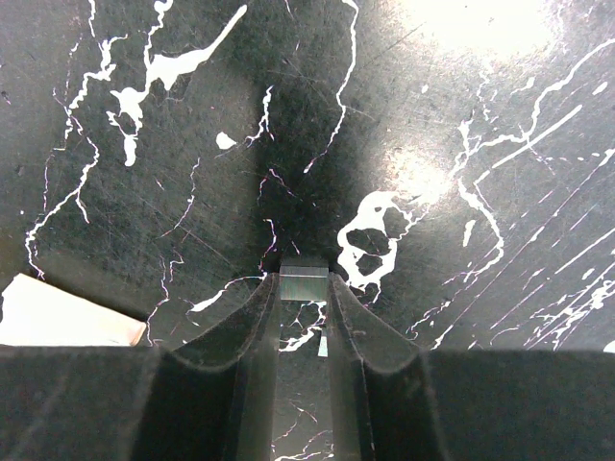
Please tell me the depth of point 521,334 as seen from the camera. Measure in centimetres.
Looks like 16.2 centimetres.
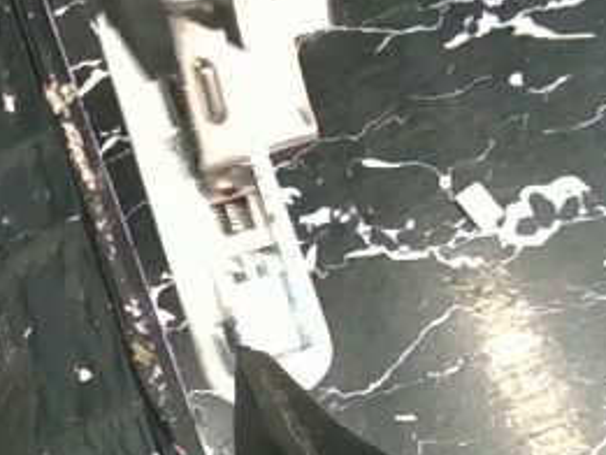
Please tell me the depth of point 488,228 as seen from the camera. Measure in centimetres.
Looks like 43.0 centimetres.
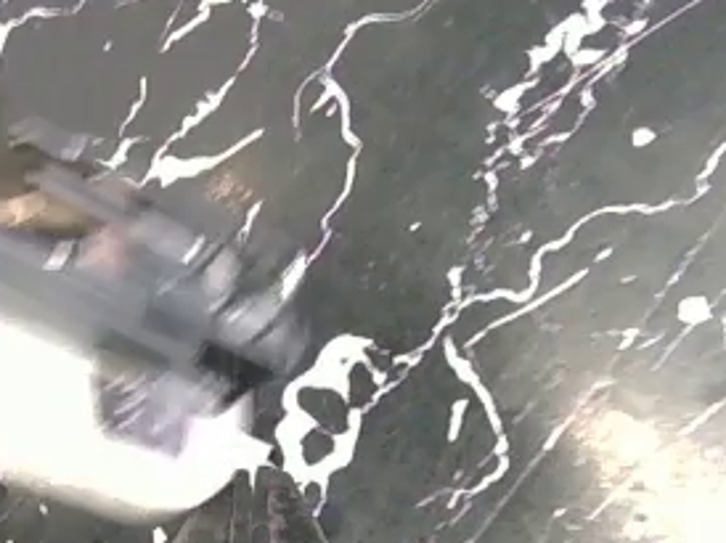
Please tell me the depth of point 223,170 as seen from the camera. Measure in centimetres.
Looks like 30.7 centimetres.
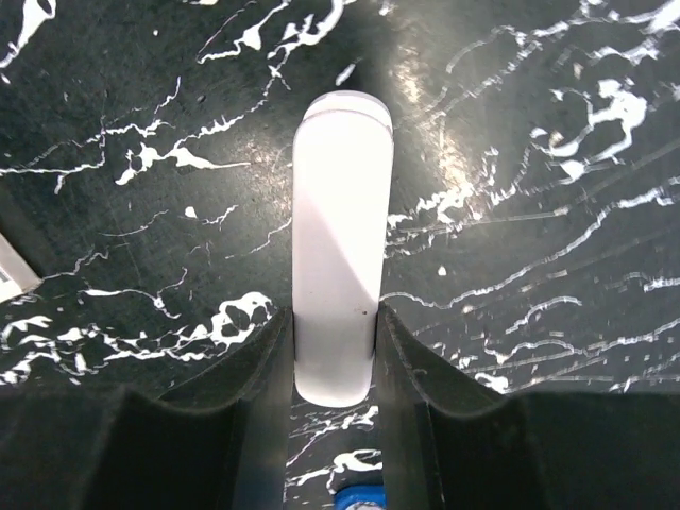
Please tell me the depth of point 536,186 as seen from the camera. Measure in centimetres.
Looks like 18.7 centimetres.
